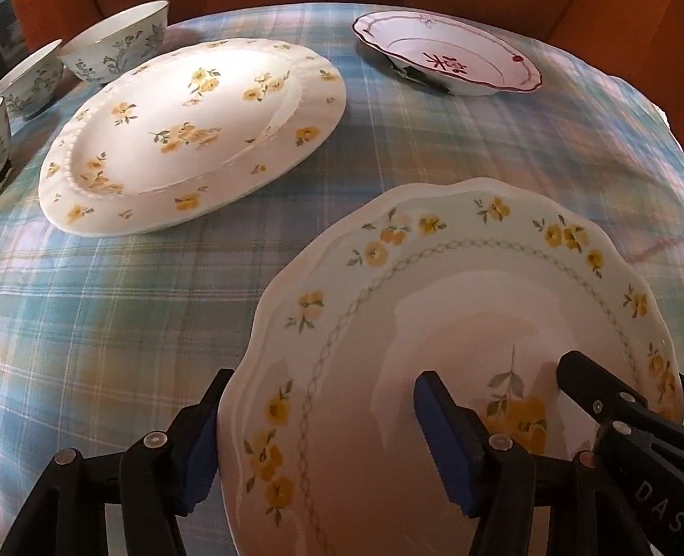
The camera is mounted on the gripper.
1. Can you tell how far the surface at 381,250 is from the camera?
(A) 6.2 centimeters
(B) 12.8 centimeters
B
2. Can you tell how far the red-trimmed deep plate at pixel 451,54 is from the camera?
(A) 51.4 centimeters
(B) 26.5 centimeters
B
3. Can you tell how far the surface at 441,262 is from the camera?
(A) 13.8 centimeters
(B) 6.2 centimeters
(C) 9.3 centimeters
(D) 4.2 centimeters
A
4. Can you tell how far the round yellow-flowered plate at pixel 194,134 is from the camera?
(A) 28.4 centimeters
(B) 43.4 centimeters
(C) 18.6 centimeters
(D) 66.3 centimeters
C
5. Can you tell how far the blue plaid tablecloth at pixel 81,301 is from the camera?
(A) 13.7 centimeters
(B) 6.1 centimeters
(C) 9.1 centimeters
A
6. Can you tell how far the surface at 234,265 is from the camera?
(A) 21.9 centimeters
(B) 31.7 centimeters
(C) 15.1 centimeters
C
